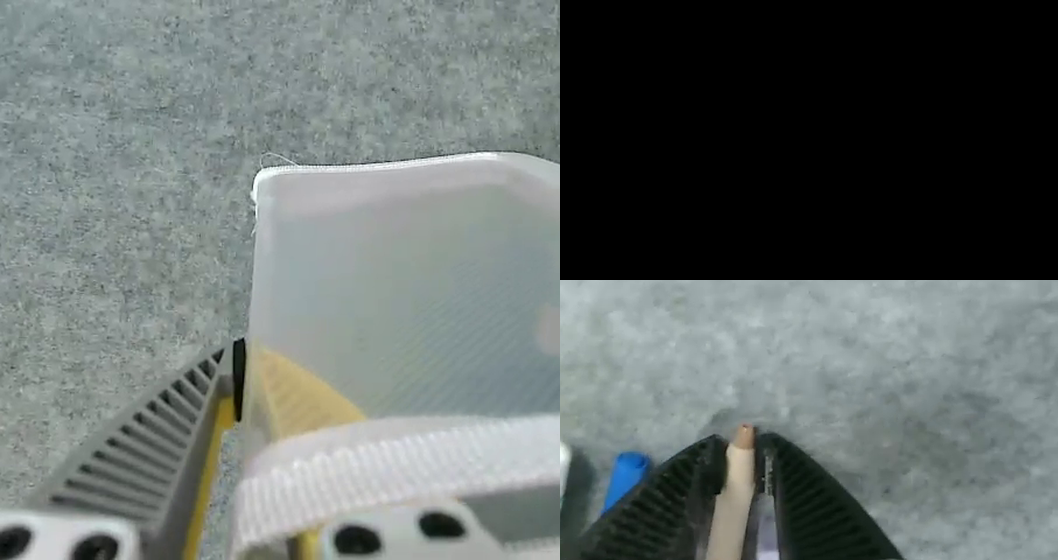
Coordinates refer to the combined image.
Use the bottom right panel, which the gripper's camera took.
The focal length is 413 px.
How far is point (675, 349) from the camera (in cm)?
11.1
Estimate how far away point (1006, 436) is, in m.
0.12
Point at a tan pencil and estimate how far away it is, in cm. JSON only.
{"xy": [735, 499], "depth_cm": 11.5}
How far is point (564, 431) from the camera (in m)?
0.12
